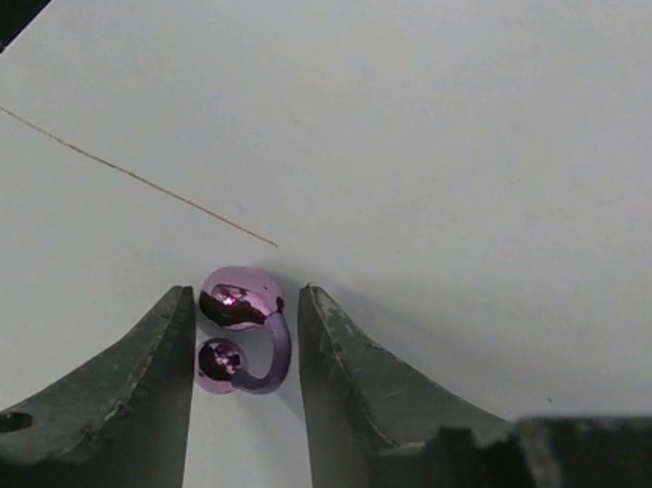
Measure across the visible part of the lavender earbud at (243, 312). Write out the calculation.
Real size ≈ 2.8 cm
Endpoints: (243, 267), (243, 390)
Size in the image = 390 - 267 = 123 px
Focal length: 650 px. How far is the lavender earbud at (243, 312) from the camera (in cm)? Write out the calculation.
Depth = focal length · real size / size in the image = 650 · 2.8 / 123 = 14.8 cm
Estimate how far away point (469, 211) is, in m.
0.152
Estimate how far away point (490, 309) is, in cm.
15.7
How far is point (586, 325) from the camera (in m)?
0.158
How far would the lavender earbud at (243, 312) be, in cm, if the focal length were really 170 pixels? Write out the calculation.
Depth = focal length · real size / size in the image = 170 · 2.8 / 123 = 3.9 cm
